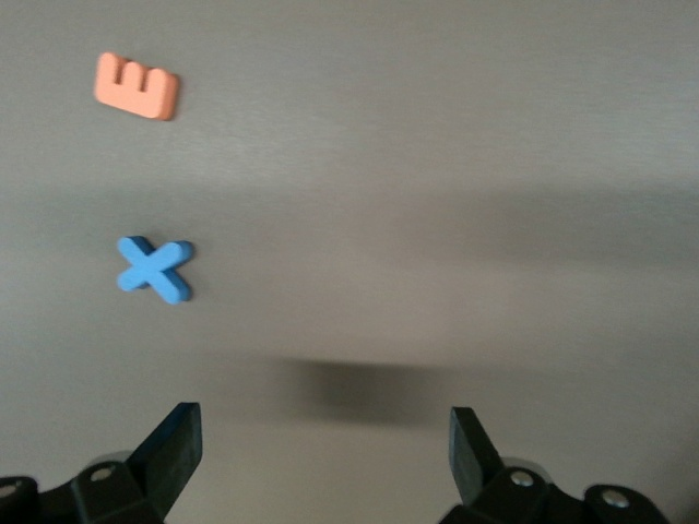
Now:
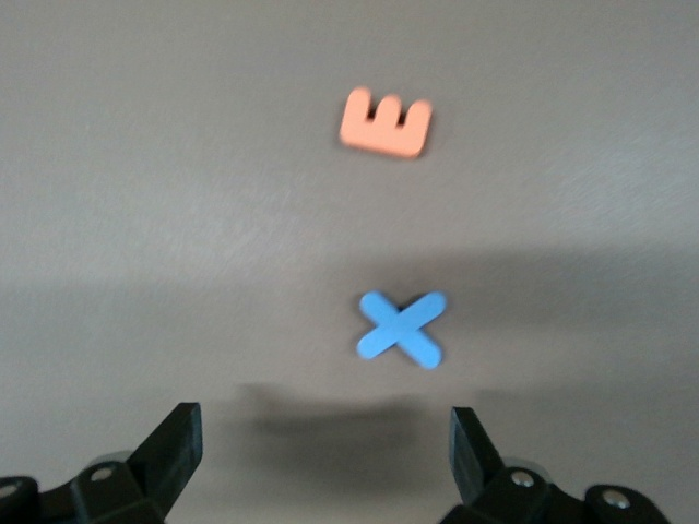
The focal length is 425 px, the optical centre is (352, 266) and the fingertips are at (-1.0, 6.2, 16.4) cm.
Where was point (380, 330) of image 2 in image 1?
[134, 270]
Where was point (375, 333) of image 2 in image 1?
[130, 271]
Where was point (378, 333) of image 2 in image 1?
[132, 272]
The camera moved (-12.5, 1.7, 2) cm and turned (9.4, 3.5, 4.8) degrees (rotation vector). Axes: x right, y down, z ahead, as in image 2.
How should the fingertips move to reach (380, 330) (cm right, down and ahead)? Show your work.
Same point in image 1: (134, 270)
Lens distortion: small
Without the rotation = (134, 270) rotated by (-9.4, -3.5, -4.8) degrees = (100, 362)
Parallax in x = 100 − 380 = -280 px
Pixels from centre = 100 − 352 = -252 px
Depth = (focal length × move right − pixels from centre × move ahead) ÷ parallax = (425 × (-12.5) − (-252) × 2) ÷ (-280) = (-5312.5 − (-504)) ÷ (-280) = -4808.5 ÷ (-280) = 17.2 cm
Right of the camera = (x − centre x) × depth ÷ focal length = (380 − 352) × 17.2 ÷ 425 = 1.1 cm
Down from the camera = (y − centre y) × depth ÷ focal length = (330 − 266) × 17.2 ÷ 425 = 2.6 cm
From the fingertips = (right, down, depth) − fingertips = (1.1, 2.6, 17.2) − (-1.0, 6.2, 16.4) = (2.1, -3.6, 0.8) cm
If I closed now, would that point be between the fingertips? no
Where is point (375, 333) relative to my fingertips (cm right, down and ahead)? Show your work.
Same point in image 1: (130, 271)
Lens distortion: small
Without the rotation = (130, 271) rotated by (-9.4, -3.5, -4.8) degrees = (95, 364)
Parallax in x = 95 − 375 = -280 px
Pixels from centre = 95 − 352 = -257 px
Depth = (focal length × move right − pixels from centre × move ahead) ÷ parallax = (425 × (-12.5) − (-257) × 2) ÷ (-280) = (-5312.5 − (-514)) ÷ (-280) = -4798.5 ÷ (-280) = 17.1 cm
Right of the camera = (x − centre x) × depth ÷ focal length = (375 − 352) × 17.1 ÷ 425 = 0.9 cm
Down from the camera = (y − centre y) × depth ÷ focal length = (333 − 266) × 17.1 ÷ 425 = 2.7 cm
From the fingertips = (right, down, depth) − fingertips = (0.9, 2.7, 17.1) − (-1.0, 6.2, 16.4) = (1.9, -3.5, 0.7) cm
If I closed now, would that point be between the fingertips? no
